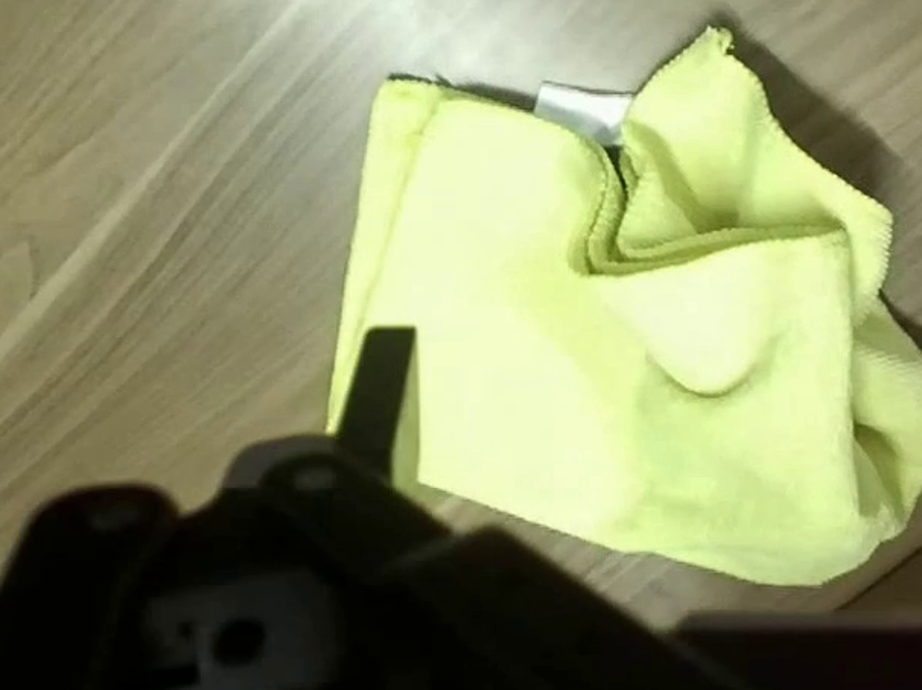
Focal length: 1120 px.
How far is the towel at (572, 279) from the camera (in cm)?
39.5
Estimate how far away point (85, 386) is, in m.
0.461
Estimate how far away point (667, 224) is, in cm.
36.5
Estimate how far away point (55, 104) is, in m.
0.420
